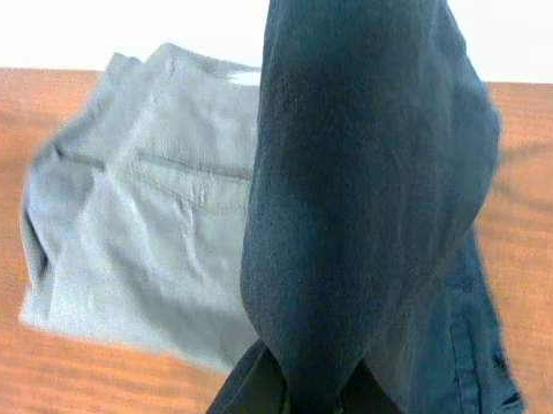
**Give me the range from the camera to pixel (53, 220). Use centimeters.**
31.1 cm

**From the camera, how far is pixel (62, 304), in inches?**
11.2 in

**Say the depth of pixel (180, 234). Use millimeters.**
279 mm

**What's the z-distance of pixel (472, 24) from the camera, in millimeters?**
269 mm

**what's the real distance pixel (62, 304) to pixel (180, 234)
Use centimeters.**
10.0 cm

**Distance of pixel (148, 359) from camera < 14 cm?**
no

